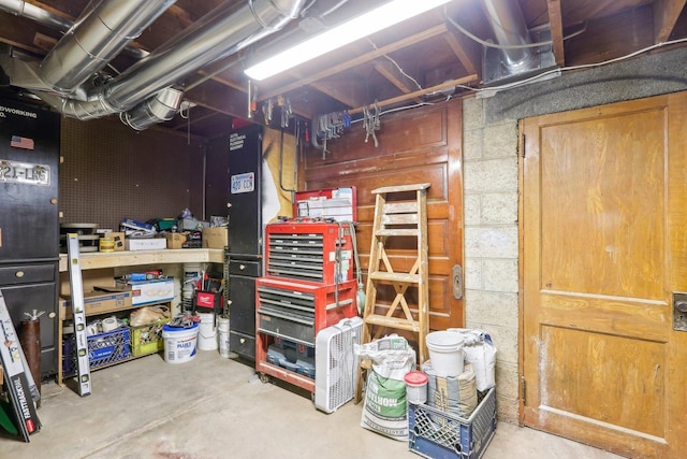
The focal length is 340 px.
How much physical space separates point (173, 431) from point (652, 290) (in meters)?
3.04

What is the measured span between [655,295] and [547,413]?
38.4 inches

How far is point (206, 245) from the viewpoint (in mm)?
3863

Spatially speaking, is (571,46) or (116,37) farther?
(571,46)

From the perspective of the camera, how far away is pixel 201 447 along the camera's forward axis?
6.77ft

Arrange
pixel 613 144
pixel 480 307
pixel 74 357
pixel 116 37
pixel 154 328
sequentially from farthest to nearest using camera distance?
pixel 154 328, pixel 74 357, pixel 480 307, pixel 613 144, pixel 116 37

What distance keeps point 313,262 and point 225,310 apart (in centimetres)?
153

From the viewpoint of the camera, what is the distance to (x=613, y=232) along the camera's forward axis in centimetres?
201

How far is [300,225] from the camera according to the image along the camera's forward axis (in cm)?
280

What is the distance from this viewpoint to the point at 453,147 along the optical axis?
8.36ft

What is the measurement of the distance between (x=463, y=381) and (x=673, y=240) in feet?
4.55

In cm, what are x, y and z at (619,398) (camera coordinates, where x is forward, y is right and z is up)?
(200, 163, -100)

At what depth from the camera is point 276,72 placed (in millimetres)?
2080

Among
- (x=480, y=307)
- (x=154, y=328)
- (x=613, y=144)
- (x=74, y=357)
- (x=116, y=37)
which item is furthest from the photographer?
(x=154, y=328)

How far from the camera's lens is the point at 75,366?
9.39ft

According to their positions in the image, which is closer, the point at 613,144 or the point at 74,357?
the point at 613,144

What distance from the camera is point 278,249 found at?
2.97 meters

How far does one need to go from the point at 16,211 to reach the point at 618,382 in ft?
14.2

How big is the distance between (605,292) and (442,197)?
1.18 metres

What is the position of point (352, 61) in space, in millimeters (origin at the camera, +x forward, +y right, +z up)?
(2080, 56, 1030)

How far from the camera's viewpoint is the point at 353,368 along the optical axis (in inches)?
104

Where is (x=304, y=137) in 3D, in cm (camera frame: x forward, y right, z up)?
(348, -40, 95)

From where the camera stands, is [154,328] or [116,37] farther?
[154,328]
